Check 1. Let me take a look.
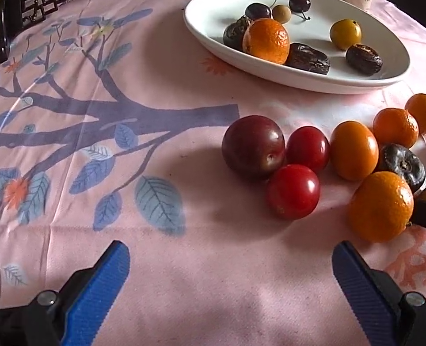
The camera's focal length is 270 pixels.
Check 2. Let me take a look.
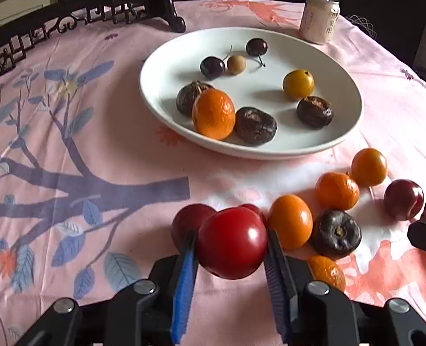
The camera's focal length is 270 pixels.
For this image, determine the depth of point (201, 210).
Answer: 18.0 centimeters
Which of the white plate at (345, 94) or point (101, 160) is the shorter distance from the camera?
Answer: point (101, 160)
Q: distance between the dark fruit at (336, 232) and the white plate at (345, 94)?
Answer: 18.9 centimeters
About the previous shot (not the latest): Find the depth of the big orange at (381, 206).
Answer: 12.3 centimeters
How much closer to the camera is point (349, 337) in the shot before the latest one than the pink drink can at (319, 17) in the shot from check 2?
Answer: 28.4 centimeters
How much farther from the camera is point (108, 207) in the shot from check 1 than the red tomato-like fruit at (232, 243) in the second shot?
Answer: 5.2 centimeters
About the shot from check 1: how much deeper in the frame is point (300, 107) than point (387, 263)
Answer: 7.6 centimeters
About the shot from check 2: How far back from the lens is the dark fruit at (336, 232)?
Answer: 18.6 centimeters
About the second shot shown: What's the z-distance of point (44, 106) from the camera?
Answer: 29.4 centimeters
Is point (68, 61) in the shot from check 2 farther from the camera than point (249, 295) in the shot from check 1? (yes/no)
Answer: yes
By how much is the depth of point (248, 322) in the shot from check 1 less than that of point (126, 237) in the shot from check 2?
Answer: 8.1 centimeters
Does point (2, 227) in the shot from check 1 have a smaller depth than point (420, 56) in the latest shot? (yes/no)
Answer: yes
